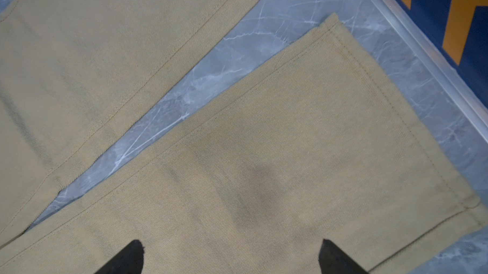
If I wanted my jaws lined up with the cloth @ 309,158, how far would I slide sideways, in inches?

right: 3.0 in

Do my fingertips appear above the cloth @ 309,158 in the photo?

no

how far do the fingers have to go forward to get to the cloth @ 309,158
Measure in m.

0.096 m

